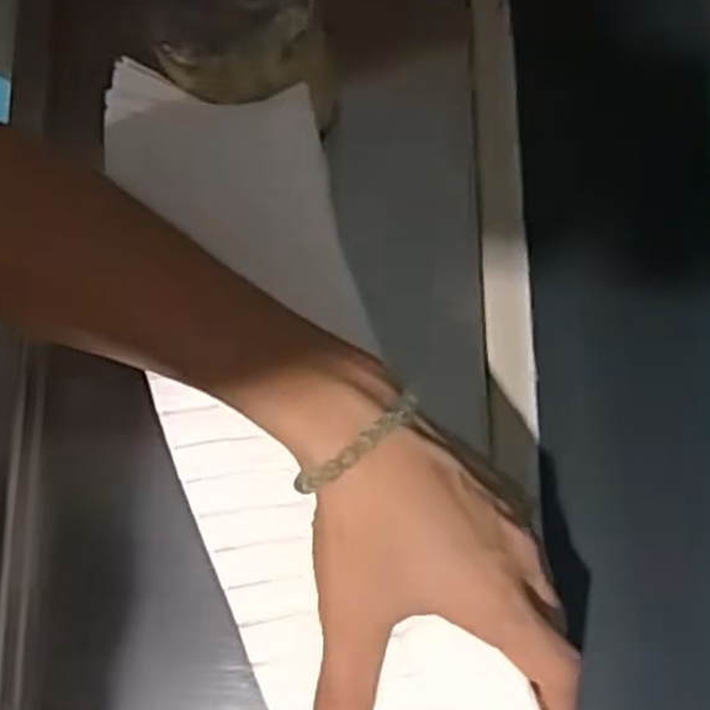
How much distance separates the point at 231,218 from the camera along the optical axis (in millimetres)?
449

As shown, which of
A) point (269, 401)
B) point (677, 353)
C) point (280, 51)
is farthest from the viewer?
point (677, 353)

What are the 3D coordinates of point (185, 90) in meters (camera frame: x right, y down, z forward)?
(-0.079, -0.124, 0.450)

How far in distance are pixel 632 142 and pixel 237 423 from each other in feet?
0.993

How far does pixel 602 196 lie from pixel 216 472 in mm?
293

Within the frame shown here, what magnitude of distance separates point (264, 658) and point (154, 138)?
240 mm

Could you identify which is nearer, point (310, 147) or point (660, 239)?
point (310, 147)

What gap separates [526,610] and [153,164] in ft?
0.859

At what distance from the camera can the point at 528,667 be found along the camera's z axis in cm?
35.7

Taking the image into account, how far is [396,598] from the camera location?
1.141ft

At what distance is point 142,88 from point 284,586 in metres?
0.243

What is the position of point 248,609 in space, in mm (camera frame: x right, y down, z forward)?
(-42, 102, 383)

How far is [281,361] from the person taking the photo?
0.334 m

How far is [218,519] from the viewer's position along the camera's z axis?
39.5cm

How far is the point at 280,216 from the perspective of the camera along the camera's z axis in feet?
1.471

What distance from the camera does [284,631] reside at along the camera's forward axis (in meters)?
0.379

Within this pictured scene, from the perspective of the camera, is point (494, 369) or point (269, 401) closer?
point (269, 401)

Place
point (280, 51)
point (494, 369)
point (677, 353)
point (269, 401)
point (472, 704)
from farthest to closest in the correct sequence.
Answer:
point (677, 353), point (494, 369), point (280, 51), point (472, 704), point (269, 401)

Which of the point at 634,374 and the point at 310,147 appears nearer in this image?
the point at 310,147

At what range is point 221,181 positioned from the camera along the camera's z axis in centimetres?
45.0

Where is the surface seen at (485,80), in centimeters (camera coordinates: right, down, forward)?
(7.4, -15.6, 54.1)

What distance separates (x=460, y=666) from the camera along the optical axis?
368 mm

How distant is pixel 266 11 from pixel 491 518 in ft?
0.808
